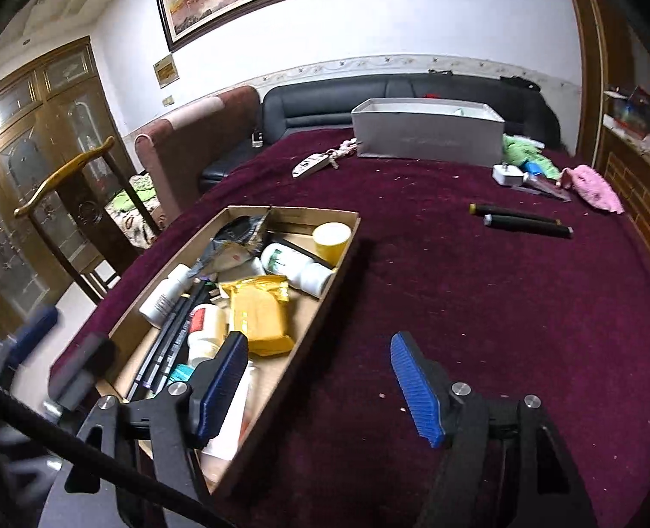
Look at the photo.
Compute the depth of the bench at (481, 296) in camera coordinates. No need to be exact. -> 22 cm
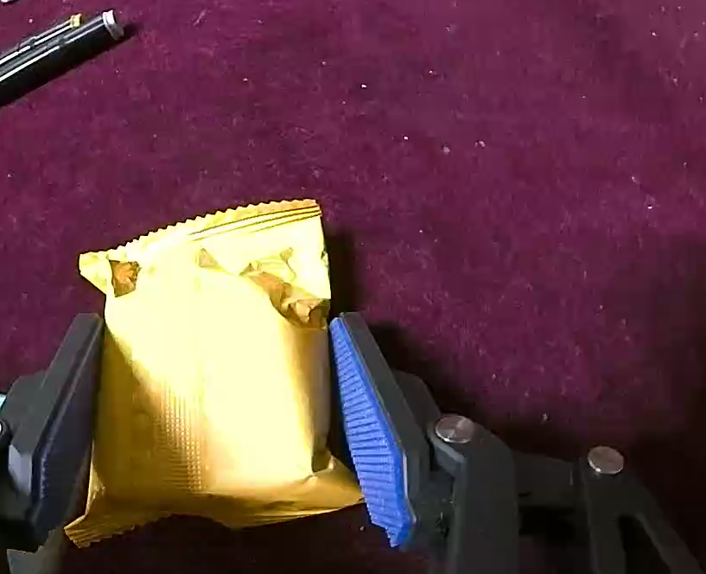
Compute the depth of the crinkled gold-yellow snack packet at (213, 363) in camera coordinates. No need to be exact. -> 10 cm
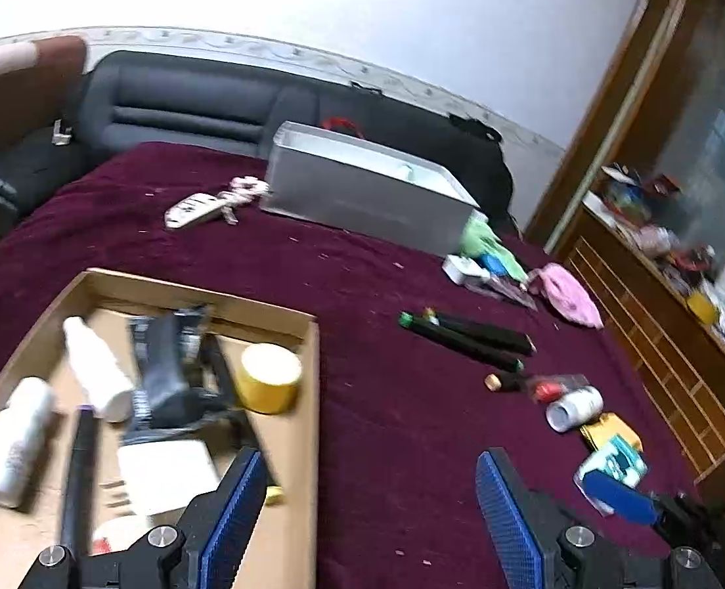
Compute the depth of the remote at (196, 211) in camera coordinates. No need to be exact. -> 43 cm
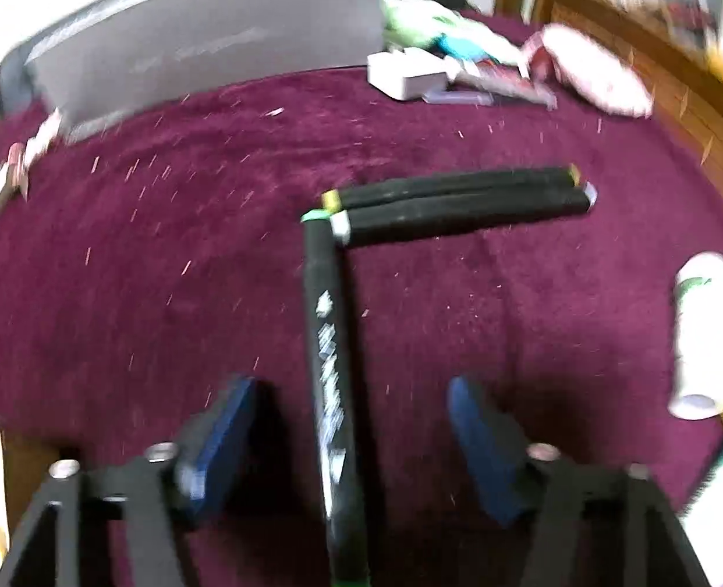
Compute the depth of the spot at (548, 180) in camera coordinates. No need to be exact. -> 16 cm
